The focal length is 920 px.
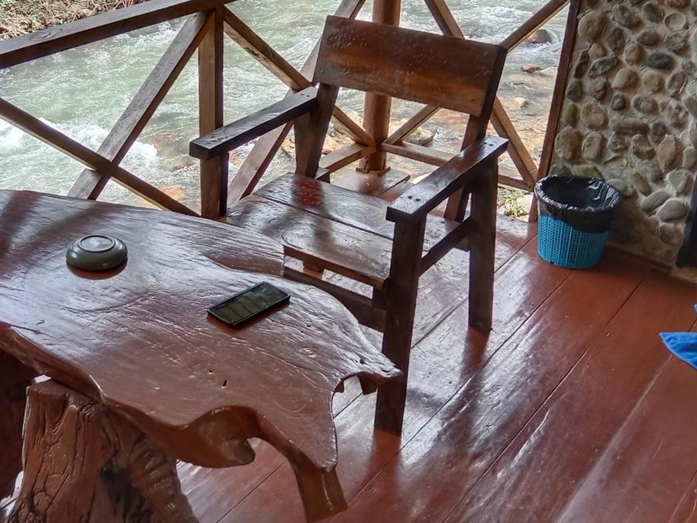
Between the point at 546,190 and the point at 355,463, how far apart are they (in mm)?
1412

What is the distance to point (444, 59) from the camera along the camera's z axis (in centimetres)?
260

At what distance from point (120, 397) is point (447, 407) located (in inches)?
50.7

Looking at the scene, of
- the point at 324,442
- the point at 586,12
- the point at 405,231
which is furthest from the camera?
the point at 586,12

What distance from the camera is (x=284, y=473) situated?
225cm

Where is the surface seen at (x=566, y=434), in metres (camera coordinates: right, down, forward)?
(0.55, 0.44, 2.48)

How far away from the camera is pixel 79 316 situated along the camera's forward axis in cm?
160

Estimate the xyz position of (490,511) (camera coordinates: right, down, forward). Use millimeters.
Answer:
(321, 567, 2207)

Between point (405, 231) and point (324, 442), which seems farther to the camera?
point (405, 231)

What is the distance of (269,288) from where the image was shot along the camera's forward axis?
5.61ft

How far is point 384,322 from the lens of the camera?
2.34m

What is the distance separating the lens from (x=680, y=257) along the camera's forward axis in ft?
10.6

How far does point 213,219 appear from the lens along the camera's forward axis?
8.04 ft

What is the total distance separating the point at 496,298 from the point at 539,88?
14.1 ft

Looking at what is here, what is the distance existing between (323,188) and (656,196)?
4.00ft

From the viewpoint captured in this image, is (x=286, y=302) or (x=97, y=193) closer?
(x=286, y=302)

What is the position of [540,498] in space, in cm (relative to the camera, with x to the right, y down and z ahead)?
(44, 55, 226)

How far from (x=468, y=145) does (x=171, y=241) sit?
3.28 feet

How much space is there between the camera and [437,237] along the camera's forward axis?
254cm

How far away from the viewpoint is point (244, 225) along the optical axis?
8.06ft

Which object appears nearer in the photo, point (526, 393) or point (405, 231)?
point (405, 231)

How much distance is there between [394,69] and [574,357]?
989 millimetres

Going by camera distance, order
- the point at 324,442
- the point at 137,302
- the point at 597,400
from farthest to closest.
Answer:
the point at 597,400 → the point at 137,302 → the point at 324,442
